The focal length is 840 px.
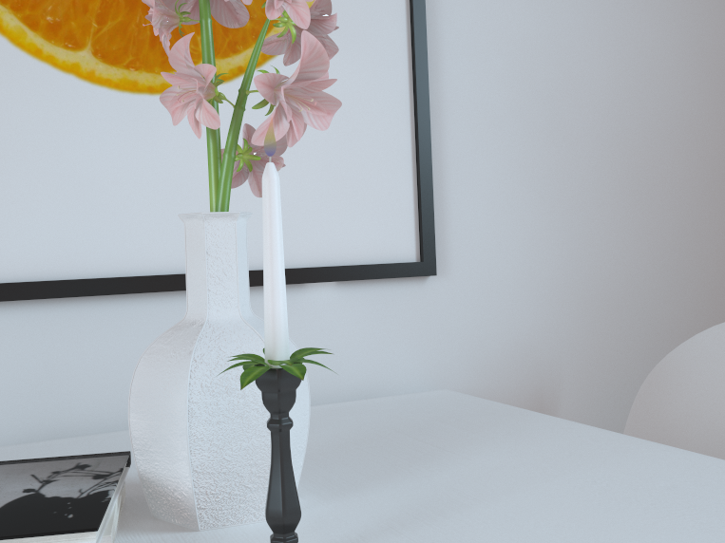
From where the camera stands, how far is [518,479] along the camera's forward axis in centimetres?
74

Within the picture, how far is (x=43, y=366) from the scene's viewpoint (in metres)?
1.00

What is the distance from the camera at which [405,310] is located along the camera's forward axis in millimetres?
1215

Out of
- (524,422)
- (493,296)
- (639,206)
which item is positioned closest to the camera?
(524,422)

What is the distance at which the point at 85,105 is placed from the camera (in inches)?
39.6

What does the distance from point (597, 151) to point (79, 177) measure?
2.68ft

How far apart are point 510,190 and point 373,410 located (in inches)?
17.0

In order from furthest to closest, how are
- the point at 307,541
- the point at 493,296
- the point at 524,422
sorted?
the point at 493,296
the point at 524,422
the point at 307,541

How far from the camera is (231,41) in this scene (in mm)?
1085

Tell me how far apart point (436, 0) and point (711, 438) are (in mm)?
729

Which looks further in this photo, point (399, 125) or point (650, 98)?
point (650, 98)

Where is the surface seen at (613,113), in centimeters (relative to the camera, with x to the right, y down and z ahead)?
(42, -26, 139)

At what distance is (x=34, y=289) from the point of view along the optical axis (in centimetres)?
98

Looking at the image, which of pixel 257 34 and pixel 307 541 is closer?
pixel 307 541

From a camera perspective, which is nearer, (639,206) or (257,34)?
(257,34)

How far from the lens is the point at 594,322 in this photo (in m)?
1.37

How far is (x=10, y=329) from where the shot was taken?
0.98 m

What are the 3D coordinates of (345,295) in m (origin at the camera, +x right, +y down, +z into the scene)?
(-0.02, 0.03, 1.17)

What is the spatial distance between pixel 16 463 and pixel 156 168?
0.45m

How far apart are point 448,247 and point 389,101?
0.23 meters

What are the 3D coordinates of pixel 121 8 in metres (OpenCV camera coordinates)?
(-0.30, -0.32, 1.02)

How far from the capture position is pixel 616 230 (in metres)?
1.39

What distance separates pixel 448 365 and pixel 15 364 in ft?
1.95
